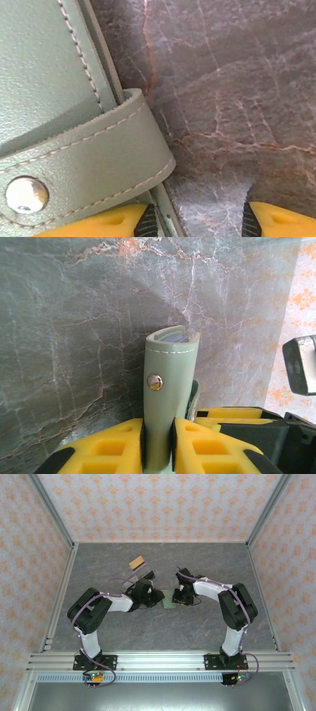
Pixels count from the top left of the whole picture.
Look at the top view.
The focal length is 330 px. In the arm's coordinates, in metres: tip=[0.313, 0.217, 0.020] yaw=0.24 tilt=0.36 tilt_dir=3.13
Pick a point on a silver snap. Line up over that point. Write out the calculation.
Silver snap: at (26, 195)
Where the gripper would land: (201, 209)
Gap right in the image ~ -0.042 m
Gap up in the image ~ 0.010 m
Image right, in the arm's axes = (cos(yaw), sin(yaw)) = (cos(0.24), sin(0.24)) = (0.971, 0.238)
Image up, in the arm's axes = (-sin(yaw), cos(yaw)) = (-0.238, 0.971)
Move = gap right * image right + gap up * image up = -0.042 * (0.971, 0.238) + 0.010 * (-0.238, 0.971) = (-0.043, 0.000) m
Target = tip + move = (0.313, 0.217) + (-0.043, 0.000) = (0.270, 0.217) m
Distance to move = sqrt((-0.043)**2 + 0.000**2) = 0.043 m
Lined up already (within 0.02 m)? 0.043 >= 0.02, so no
